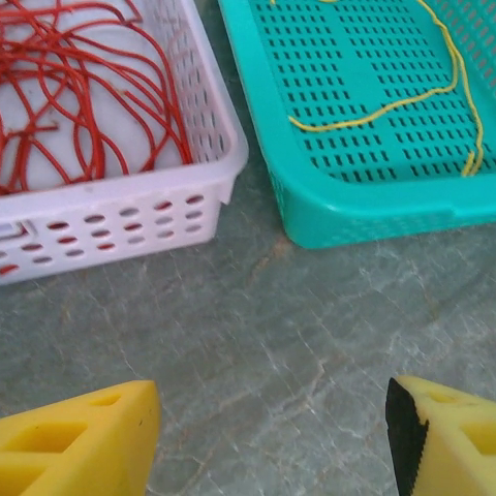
Where would the white basket seen at x=147, y=207 land, bottom or top, once the image is given a quarter-turn clockwise?
top
Where should a robot be, left or right of the white basket seen at x=147, y=207, to pull it away from the side edge of the picture it's nearest?
right
